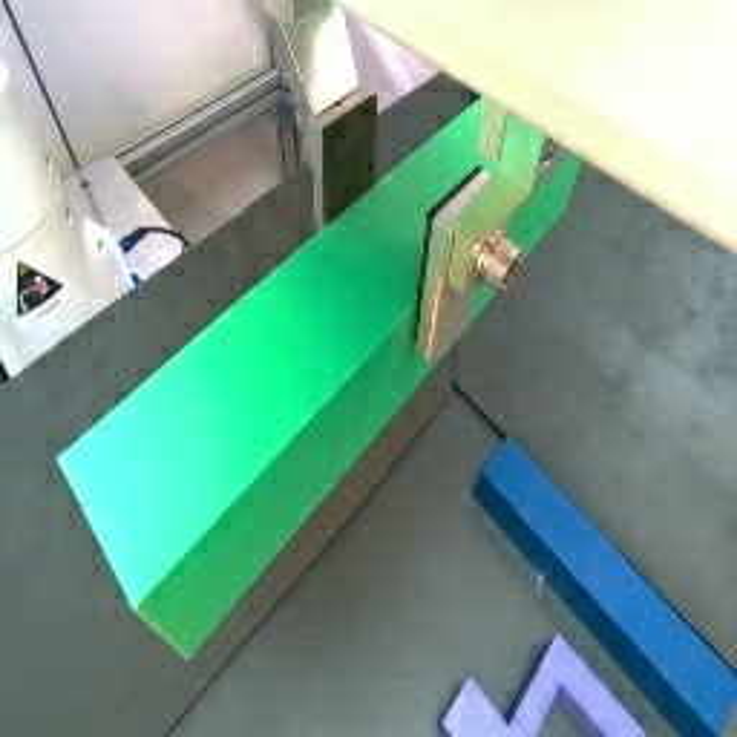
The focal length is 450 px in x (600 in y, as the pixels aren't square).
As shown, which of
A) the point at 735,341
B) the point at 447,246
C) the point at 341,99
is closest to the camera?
the point at 447,246

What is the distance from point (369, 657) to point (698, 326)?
0.33 m

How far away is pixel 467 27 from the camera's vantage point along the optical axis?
0.220 feet

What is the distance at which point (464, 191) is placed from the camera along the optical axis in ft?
0.42

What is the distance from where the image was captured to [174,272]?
0.30 metres

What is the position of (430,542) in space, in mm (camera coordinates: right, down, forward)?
(61, 110, 388)

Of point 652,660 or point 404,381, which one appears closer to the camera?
point 404,381

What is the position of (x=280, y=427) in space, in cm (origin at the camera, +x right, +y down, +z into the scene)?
(-2.2, 1.2, 12.5)

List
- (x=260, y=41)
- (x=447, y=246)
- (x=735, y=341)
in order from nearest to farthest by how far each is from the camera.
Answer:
(x=447, y=246), (x=735, y=341), (x=260, y=41)

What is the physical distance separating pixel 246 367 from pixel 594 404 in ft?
1.13

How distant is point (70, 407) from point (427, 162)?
239 millimetres

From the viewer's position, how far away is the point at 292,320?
142 millimetres

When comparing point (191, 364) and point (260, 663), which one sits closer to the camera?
point (191, 364)

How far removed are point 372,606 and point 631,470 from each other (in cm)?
23.0

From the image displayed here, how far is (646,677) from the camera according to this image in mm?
325

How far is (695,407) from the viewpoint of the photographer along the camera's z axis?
355 mm

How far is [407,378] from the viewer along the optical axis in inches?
6.57

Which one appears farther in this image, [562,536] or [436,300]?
[562,536]

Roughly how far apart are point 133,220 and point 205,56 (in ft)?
0.89

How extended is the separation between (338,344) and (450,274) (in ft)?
0.12

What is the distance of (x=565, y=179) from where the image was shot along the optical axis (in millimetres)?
201

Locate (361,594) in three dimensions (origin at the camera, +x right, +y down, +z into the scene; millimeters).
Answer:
(1, 137, 368)

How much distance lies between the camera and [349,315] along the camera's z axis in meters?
0.14
